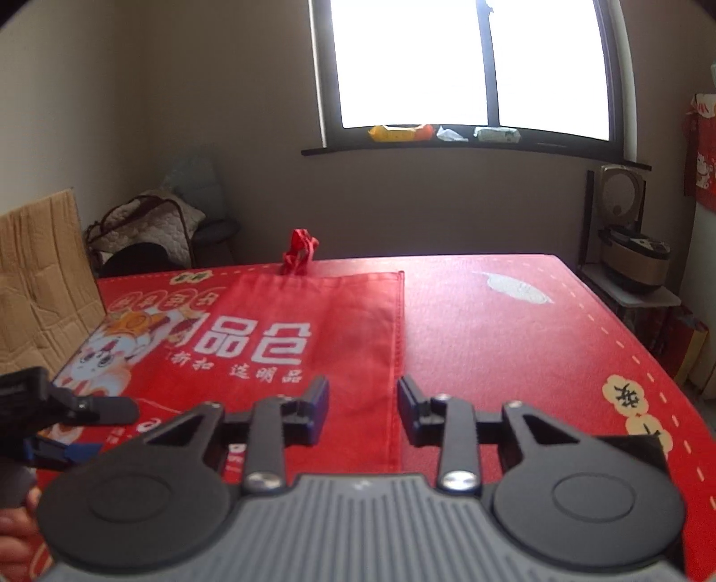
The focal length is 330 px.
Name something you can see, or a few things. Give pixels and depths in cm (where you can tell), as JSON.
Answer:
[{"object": "quilted bag", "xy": [152, 228], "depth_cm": 96.4}, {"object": "red table mat", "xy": [515, 340], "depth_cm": 33.6}, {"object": "rice cooker", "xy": [635, 259], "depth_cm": 90.3}, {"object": "cardboard sheet", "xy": [40, 277]}]

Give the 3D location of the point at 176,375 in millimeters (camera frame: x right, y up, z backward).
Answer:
(-203, -77, -321)

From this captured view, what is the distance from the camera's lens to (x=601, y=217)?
1134 millimetres

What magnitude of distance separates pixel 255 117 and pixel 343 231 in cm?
61.8

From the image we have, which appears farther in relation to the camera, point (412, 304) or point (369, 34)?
point (369, 34)

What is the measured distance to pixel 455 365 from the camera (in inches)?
12.31

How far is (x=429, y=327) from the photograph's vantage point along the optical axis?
1.245 feet

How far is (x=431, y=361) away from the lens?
0.32m

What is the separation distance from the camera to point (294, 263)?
566 millimetres

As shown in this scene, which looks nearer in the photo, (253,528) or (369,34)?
(253,528)

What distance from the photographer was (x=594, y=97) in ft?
3.42

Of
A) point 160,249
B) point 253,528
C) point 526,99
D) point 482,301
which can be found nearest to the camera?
point 253,528

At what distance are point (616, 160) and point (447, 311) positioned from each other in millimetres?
1426

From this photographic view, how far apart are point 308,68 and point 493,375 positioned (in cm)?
132.0

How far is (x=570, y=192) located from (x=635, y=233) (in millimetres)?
347

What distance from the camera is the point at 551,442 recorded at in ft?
0.23

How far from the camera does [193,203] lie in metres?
1.16

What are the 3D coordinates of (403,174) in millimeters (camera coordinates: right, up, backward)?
(170, 516, -1225)
